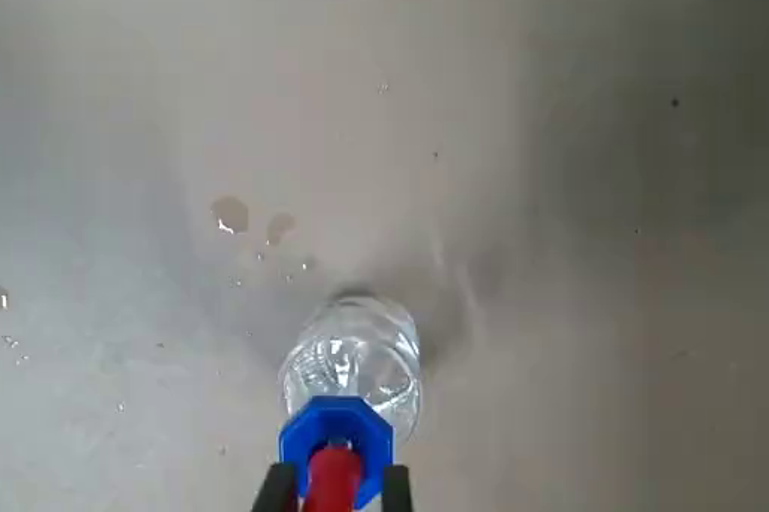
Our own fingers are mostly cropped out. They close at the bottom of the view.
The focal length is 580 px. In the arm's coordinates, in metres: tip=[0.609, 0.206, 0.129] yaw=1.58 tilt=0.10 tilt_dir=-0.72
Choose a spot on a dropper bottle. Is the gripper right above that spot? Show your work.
Dropper bottle: pixel (348, 363)
Where the gripper would land: (342, 492)
Gap right in the image ≈ -0.004 m
Gap up in the image ≈ 0.019 m
Image right, in the arm's axes = (cos(yaw), sin(yaw)) = (cos(1.58), sin(1.58)) = (-0.009, 1.000)
Image up, in the arm's axes = (-sin(yaw), cos(yaw)) = (-1.000, -0.009)
Move = gap right × image right + gap up × image up = -0.004 × (-0.009, 1.000) + 0.019 × (-1.000, -0.009) = (-0.019, -0.004) m
Goal = tip + move = (0.609, 0.206) + (-0.019, -0.004) = (0.590, 0.202) m
Length of the move = √((-0.019)² + (-0.004)²) = 0.019 m
Lined up (within 0.02 m)? 0.019 < 0.02, so yes
